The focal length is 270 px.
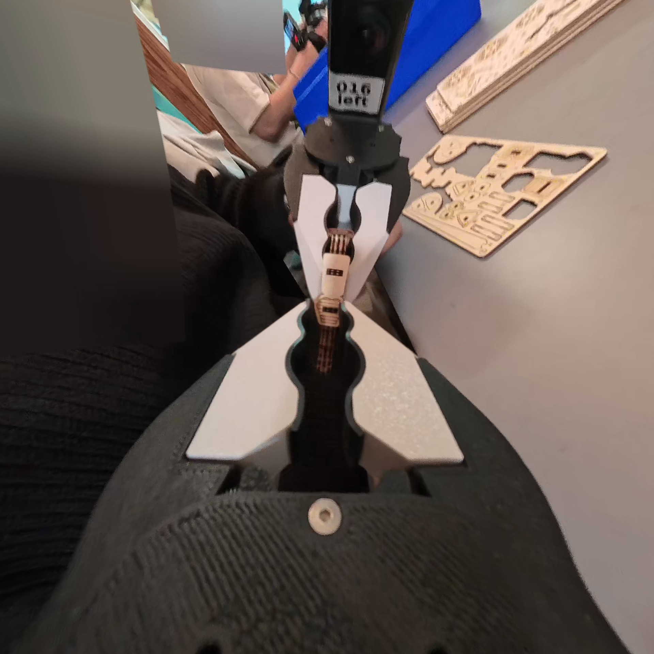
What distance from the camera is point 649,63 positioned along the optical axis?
18.0cm

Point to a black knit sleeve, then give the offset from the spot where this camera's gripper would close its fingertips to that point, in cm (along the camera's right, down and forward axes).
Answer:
(88,389), offset (-12.3, 4.7, -1.0)

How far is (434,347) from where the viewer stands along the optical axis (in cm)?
18.3

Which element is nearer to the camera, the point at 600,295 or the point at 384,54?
the point at 600,295

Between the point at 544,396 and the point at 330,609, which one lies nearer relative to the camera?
the point at 330,609

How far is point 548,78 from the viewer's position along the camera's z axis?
23.6 cm

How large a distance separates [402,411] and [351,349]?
0.035 m

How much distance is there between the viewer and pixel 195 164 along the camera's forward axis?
993 mm

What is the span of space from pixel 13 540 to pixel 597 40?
48.4 centimetres

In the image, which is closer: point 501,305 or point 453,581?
point 453,581

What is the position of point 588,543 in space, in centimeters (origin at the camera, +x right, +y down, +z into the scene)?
(9.7, 8.1, 10.2)

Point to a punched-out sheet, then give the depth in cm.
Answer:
(502, 191), 20.9 cm

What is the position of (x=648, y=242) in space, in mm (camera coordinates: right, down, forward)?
(158, -41, 134)

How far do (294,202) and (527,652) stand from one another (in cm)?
20.6

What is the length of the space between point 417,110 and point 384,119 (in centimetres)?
7.8

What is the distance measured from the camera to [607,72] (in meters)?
0.199

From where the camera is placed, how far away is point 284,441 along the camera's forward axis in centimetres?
6.9

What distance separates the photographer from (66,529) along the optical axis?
0.124 m

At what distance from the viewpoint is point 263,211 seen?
366 millimetres

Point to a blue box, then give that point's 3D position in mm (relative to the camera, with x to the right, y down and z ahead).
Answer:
(424, 46), at (140, -401, 392)
